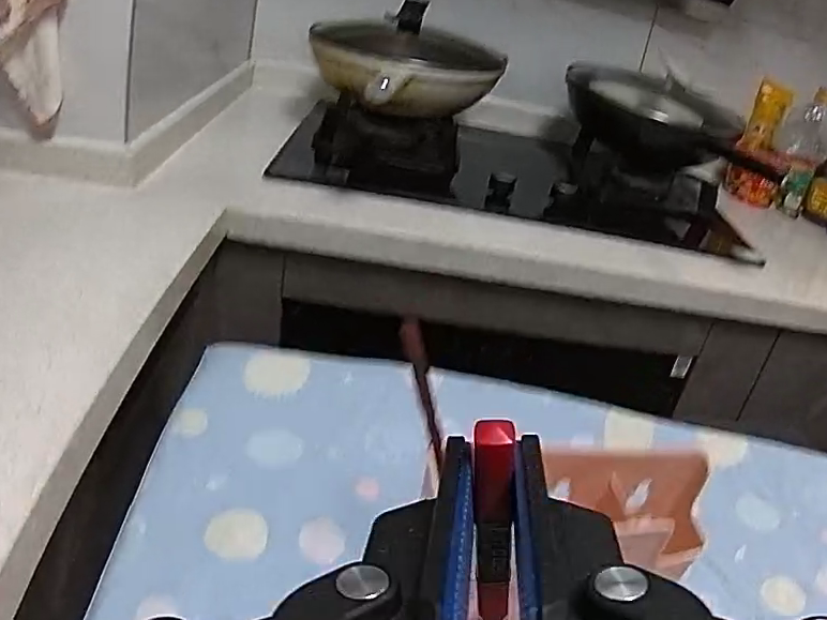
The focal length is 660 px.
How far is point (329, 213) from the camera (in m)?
0.80
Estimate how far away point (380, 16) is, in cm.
121.3
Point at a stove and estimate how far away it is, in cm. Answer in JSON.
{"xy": [392, 165], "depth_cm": 97.7}
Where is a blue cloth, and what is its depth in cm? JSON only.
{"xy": [279, 455], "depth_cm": 50.8}
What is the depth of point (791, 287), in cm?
93.7
